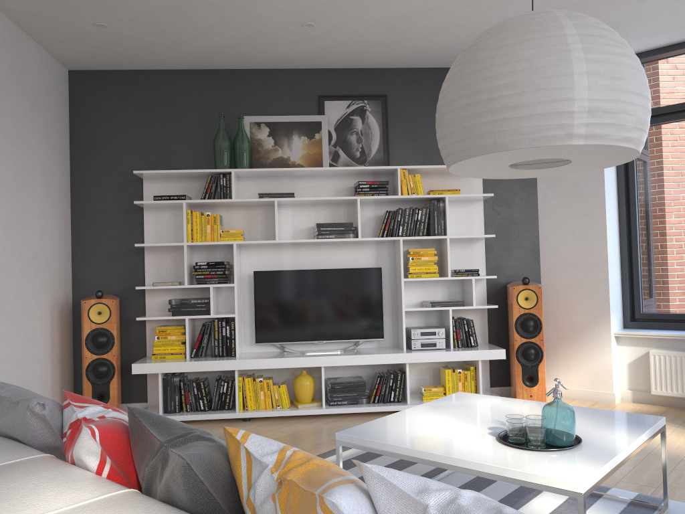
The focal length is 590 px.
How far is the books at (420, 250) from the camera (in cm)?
518.8
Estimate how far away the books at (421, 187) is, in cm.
511.2
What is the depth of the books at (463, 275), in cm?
512.0
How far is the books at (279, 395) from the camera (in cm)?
488.9
